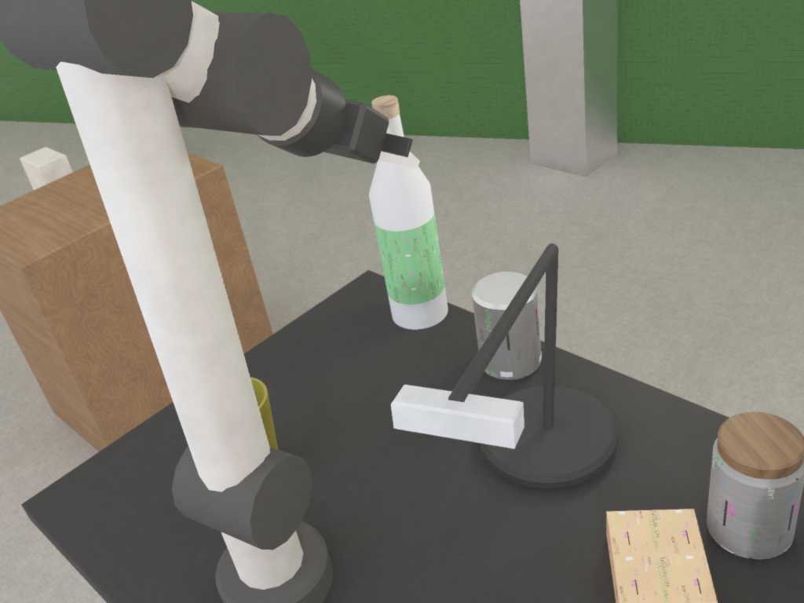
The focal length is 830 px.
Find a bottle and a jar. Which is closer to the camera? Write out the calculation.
Bottle: pixel (407, 235), depth ≈ 100.8 cm
Jar: pixel (755, 484), depth ≈ 68.1 cm
Depths: 68.1 < 100.8
Answer: jar
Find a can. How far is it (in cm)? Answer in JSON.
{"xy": [522, 334], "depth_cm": 94.0}
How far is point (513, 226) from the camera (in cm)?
283.9
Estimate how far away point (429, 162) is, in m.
3.345
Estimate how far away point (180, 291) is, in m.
0.574
